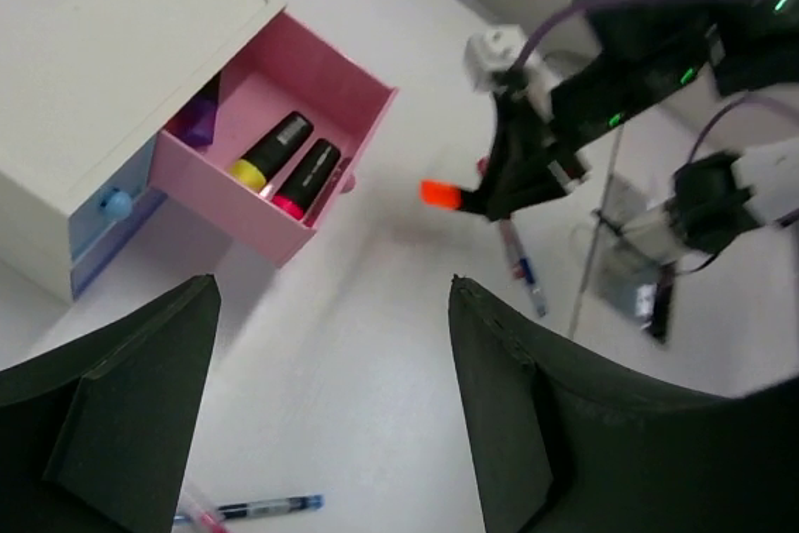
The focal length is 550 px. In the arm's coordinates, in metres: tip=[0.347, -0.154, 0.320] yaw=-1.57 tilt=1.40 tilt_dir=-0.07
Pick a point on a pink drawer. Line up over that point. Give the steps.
Pink drawer: pixel (286, 72)
Where the gripper would land: (202, 446)
Gap right in the picture ≈ 0.023 m
Gap up in the picture ≈ 0.277 m
Picture right, in the arm's axes = (cos(yaw), sin(yaw)) = (cos(-1.57), sin(-1.57)) = (0.001, -1.000)
Picture up, in the arm's axes = (-sin(yaw), cos(yaw)) = (1.000, 0.001)
Move = gap right × picture right + gap up × picture up = 0.023 × (0.001, -1.000) + 0.277 × (1.000, 0.001) = (0.277, -0.023) m
New position = tip + move = (0.347, -0.154) + (0.277, -0.023) = (0.624, -0.177) m
Distance to move = √(0.277² + (-0.023)²) = 0.278 m
Lined up before moving (within 0.02 m)? 0.278 ≥ 0.02, so no
